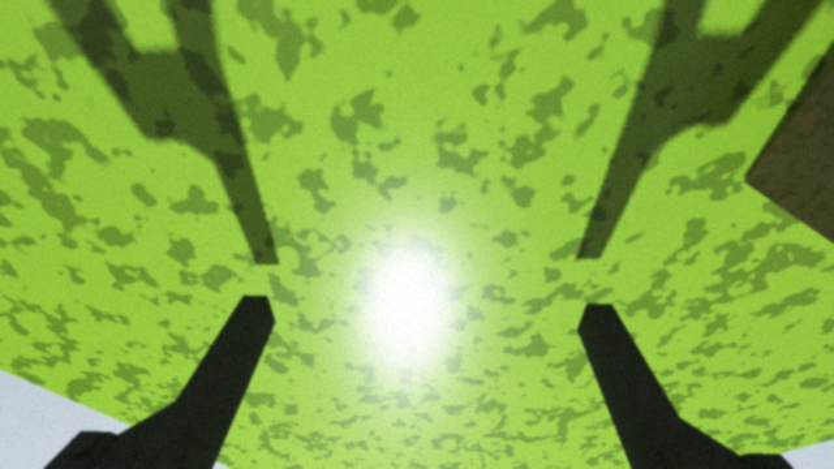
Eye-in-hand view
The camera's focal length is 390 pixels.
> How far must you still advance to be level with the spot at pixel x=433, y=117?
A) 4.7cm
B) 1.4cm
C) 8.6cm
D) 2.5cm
B
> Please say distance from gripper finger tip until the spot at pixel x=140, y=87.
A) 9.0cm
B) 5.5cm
A
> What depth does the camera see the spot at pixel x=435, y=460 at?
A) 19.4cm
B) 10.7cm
A
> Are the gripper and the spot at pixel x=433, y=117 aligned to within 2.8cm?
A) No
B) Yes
A
